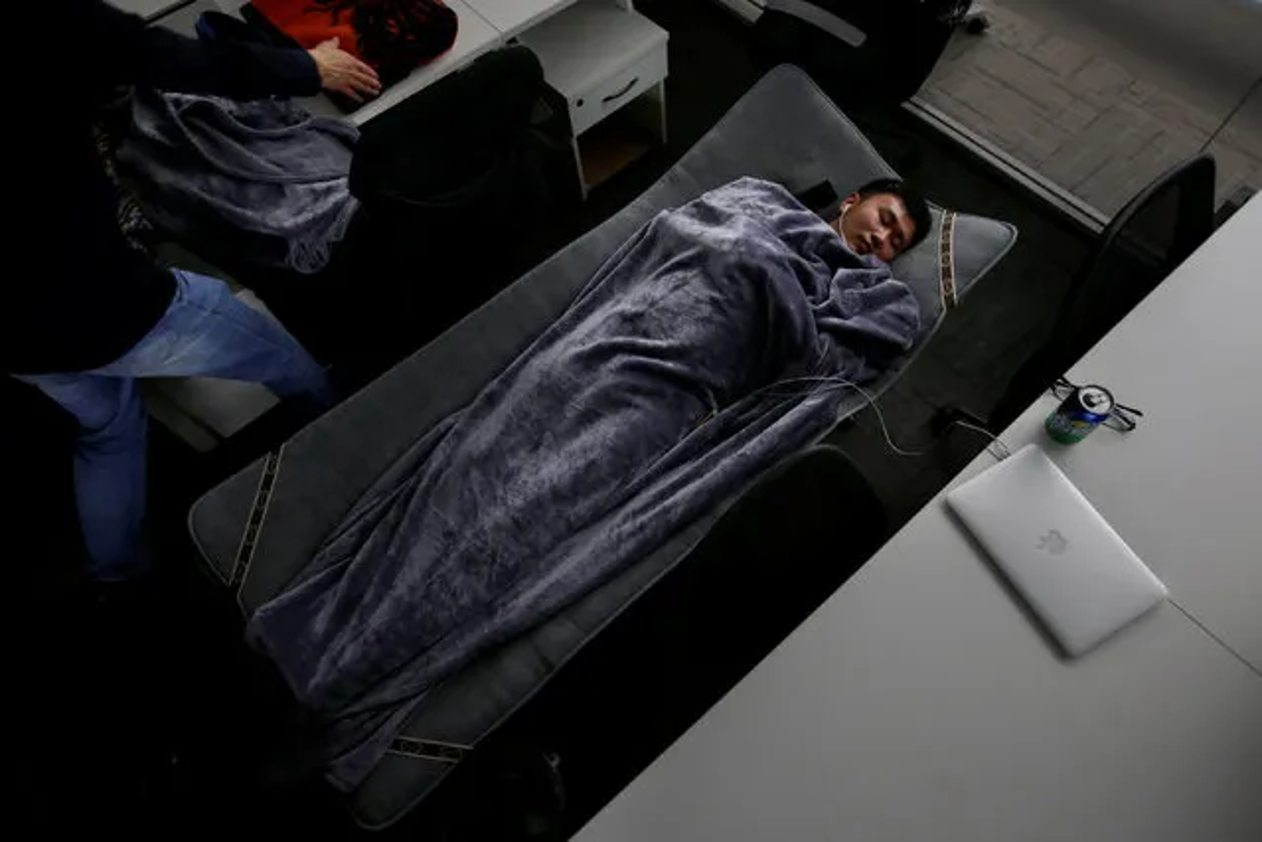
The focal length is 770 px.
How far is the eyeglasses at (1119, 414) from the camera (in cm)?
130.9
